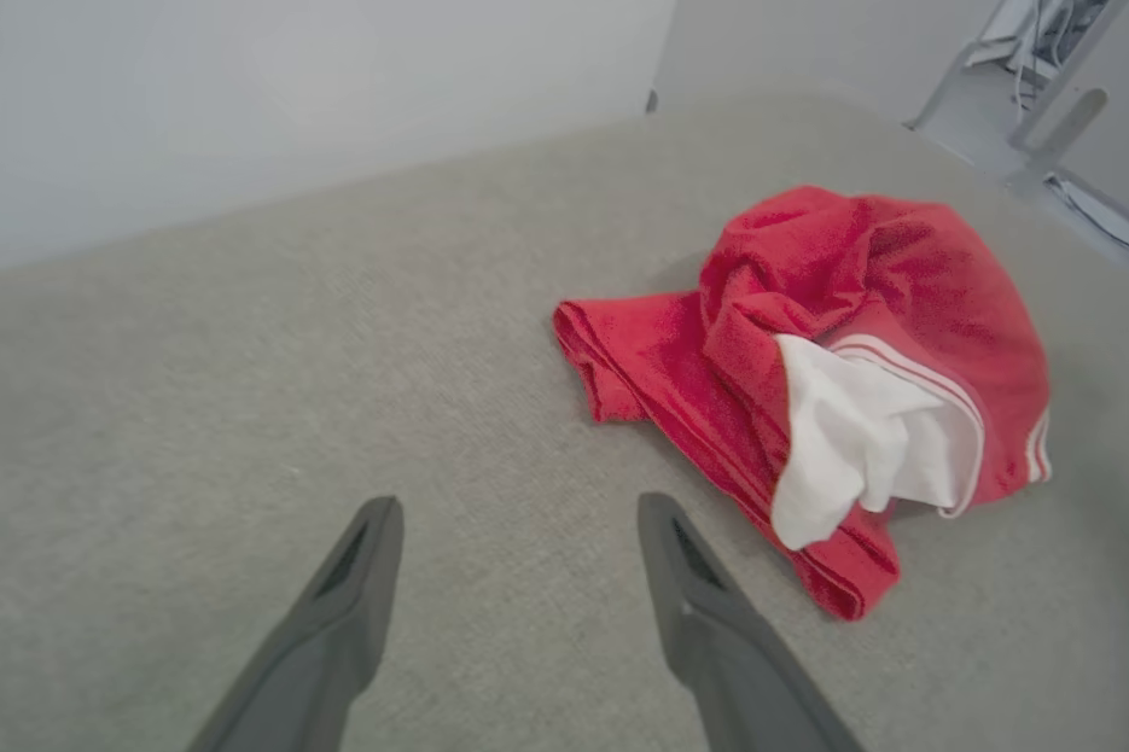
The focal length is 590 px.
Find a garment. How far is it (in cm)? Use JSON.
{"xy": [833, 374], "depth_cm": 21.8}
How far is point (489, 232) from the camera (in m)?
0.348
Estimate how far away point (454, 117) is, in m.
0.533
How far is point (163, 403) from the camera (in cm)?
23.7
